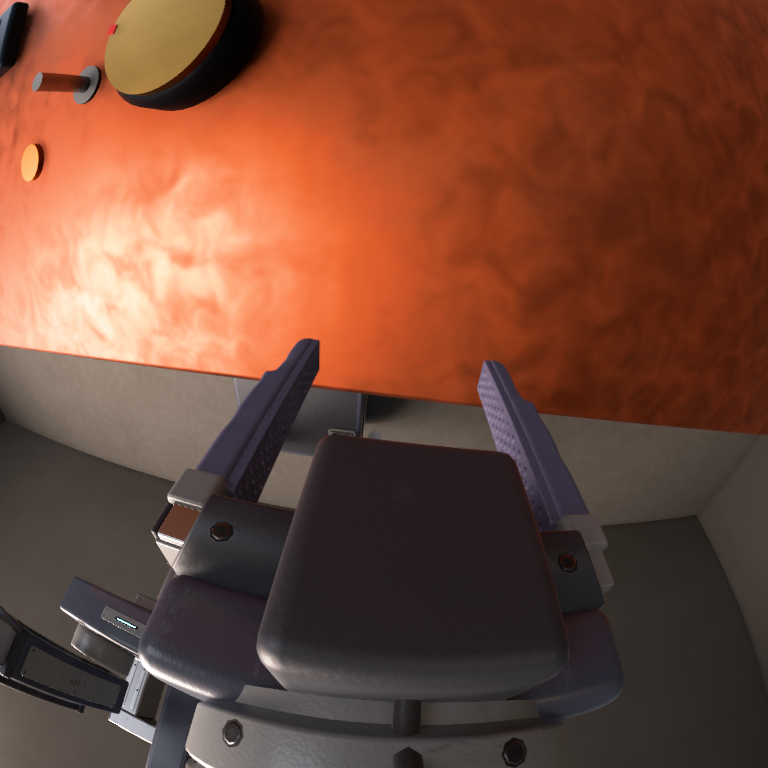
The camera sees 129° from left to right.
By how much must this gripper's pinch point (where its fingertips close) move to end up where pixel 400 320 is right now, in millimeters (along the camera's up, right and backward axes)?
(59, 10, -199)

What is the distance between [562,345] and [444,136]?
0.267m

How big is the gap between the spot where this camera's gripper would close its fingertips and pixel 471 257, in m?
0.212

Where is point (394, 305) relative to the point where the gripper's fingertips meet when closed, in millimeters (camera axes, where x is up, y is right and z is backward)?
(74, 3, -190)

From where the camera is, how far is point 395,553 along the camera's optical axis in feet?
0.110

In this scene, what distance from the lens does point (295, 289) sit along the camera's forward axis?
1.162ft

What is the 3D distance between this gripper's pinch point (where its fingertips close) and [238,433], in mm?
93

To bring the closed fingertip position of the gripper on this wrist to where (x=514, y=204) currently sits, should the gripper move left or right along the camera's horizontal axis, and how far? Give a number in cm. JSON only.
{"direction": "right", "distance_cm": 12.1}

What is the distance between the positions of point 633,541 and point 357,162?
2757 millimetres

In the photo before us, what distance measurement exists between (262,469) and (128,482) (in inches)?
101.68

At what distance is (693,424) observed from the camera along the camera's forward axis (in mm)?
418

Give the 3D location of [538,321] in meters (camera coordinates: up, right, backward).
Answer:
(0.071, 0.175, -0.354)

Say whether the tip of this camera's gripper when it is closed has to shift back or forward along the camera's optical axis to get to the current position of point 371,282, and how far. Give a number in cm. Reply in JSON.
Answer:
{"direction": "forward", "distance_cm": 17.8}

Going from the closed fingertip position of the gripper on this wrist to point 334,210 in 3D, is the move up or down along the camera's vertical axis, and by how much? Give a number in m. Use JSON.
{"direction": "up", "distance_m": 0.162}

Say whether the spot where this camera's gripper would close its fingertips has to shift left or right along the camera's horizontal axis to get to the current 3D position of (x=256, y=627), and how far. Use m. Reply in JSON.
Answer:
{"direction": "left", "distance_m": 0.027}

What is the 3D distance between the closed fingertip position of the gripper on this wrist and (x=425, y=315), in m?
0.207

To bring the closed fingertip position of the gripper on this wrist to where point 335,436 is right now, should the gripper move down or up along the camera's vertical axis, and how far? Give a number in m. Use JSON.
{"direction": "down", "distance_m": 0.018}

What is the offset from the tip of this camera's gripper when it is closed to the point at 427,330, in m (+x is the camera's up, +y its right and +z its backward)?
(0.049, 0.040, -0.203)

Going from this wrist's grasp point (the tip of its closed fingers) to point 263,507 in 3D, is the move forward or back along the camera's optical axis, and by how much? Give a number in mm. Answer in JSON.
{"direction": "back", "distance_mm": 106}

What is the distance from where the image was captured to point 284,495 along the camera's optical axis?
190.1cm
